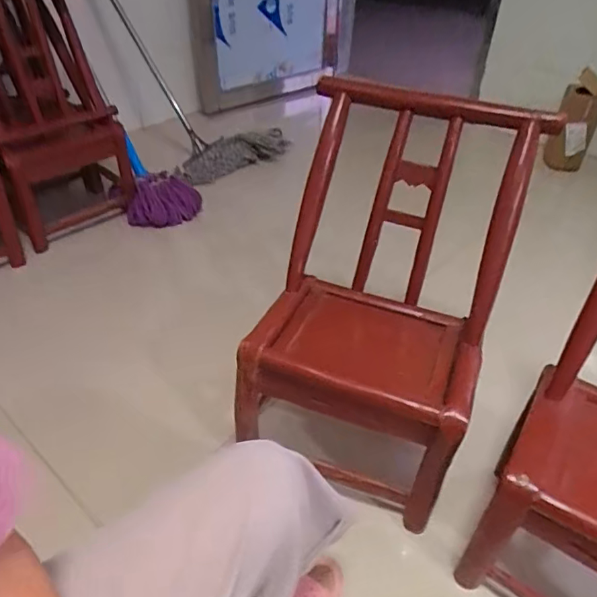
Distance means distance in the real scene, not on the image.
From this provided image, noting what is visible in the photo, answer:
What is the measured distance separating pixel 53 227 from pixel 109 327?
36.0 centimetres

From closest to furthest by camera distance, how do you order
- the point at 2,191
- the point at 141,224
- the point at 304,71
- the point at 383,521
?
the point at 383,521, the point at 2,191, the point at 141,224, the point at 304,71

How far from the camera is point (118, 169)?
158.9 cm

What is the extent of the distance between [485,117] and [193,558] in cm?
76.4

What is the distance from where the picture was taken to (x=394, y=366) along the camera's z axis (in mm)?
1027

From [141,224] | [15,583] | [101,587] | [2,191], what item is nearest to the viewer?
[15,583]

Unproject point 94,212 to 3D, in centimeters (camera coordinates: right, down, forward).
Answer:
(-65.7, -27.6, 162.7)

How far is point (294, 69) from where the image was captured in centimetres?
260.9

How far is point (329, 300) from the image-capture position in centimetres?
96.5

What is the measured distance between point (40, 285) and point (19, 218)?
8.30 inches

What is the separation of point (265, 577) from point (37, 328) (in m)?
1.31

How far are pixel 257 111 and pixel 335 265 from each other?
147.9cm

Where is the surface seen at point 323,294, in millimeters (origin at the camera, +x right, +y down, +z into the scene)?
(48, -8, 958)

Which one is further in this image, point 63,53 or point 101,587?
point 63,53

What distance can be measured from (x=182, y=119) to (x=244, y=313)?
2.731 ft

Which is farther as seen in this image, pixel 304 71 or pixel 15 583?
pixel 304 71

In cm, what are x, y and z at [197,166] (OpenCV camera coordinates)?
(-37.6, -49.0, 187.6)

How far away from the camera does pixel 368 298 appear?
0.95m

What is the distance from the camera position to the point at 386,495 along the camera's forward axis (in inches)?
35.44

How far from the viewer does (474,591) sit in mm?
814

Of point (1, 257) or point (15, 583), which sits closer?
point (15, 583)

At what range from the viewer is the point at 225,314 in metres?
1.67

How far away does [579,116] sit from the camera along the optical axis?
79.50 inches
